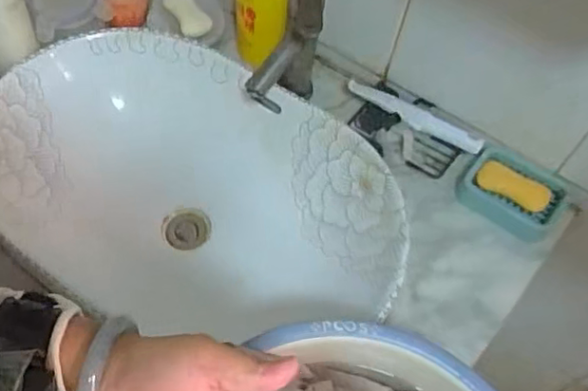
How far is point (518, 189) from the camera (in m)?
0.735
